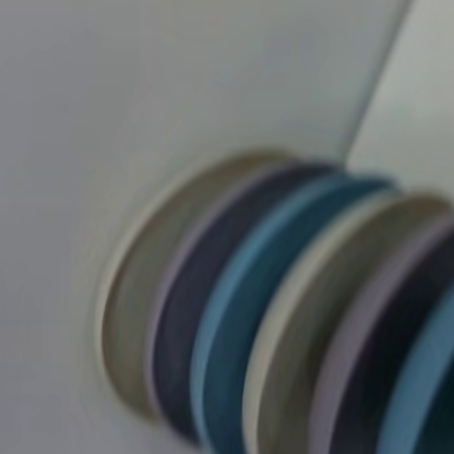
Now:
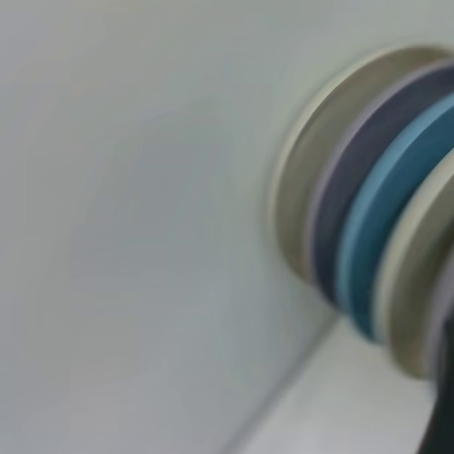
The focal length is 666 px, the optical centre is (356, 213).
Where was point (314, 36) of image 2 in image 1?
[98, 182]
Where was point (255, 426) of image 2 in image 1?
out of view
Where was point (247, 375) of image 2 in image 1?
out of view
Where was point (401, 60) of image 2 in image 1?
[212, 180]
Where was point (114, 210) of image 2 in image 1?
out of view
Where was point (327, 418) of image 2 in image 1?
out of view
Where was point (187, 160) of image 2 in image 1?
out of view
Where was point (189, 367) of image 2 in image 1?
out of view
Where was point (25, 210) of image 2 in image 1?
out of view
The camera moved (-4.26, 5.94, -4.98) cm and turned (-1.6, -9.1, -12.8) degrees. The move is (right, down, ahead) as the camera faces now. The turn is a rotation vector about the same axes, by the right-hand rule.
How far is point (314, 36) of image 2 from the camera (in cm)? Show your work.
Match in image 1: (98, 182)
Lens distortion: small
With the camera's turn undone = (98, 182) rotated by (1.6, 9.1, 12.8) degrees = (227, 123)
Shift in x = 227 - 314 = -87 px
Pixels from centre = 227 - 356 = -129 px
Depth = (focal length · move right - pixels from centre · move ahead) / shift = (666 · (-4.26) - (-129) · (-4.98)) / (-87) = (-2837.16 - 642.42) / (-87) = -3479.58 / (-87) = 40.0 cm
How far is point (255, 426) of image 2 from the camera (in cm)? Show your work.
Match in image 1: out of view, so can't triangulate
Depth by eye ≈ 59.2 cm
